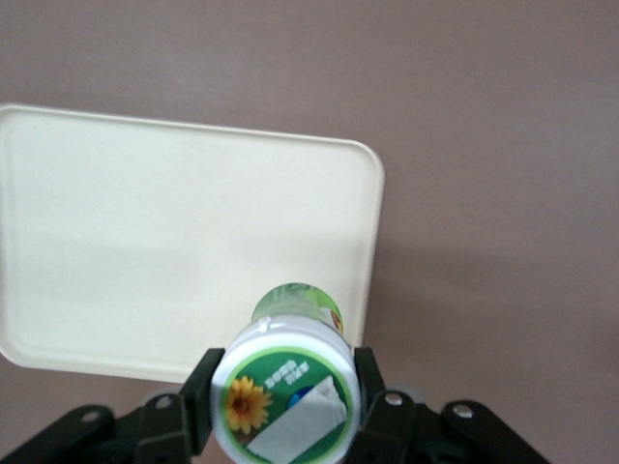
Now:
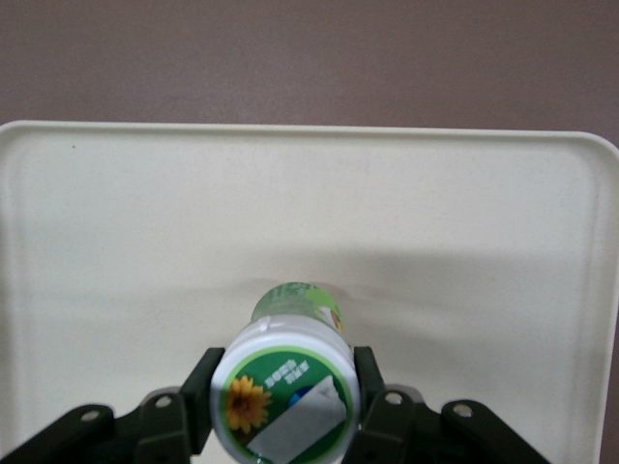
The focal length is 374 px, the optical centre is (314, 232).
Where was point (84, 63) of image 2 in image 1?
[54, 70]
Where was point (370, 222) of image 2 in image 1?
[232, 187]
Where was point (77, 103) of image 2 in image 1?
[49, 96]
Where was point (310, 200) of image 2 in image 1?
[196, 170]
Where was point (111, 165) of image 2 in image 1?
[70, 138]
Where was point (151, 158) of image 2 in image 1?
[96, 135]
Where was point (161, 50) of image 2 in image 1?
[104, 67]
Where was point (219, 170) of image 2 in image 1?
[139, 147]
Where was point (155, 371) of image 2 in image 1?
[95, 272]
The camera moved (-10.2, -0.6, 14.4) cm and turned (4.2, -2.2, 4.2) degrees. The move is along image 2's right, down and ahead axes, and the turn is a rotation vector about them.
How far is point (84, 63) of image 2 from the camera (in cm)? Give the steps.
Same point in image 1: (54, 70)
Lens distortion: small
Without the rotation = (54, 70) rotated by (-4.2, 2.2, -4.2) degrees = (72, 123)
Parallax in y = 123 - 63 = 60 px
Pixels from centre = 123 - 232 = -109 px
Depth = (focal length * move down - pixels from centre * move ahead) / parallax = (374 * (-0.6) - (-109) * 14.4) / 60 = (-224.4 - (-1569.6)) / 60 = 1345.2 / 60 = 22.4 cm
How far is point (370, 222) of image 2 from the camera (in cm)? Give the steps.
Same point in image 1: (232, 187)
Lens distortion: small
Without the rotation = (232, 187) rotated by (-4.2, 2.2, -4.2) degrees = (245, 220)
Parallax in x = 245 - 370 = -125 px
Pixels from centre = 245 - 314 = -69 px
Depth = (focal length * move right - pixels from centre * move ahead) / parallax = (374 * (-10.2) - (-69) * 14.4) / (-125) = (-3814.8 - (-993.6)) / (-125) = -2821.2 / (-125) = 22.6 cm
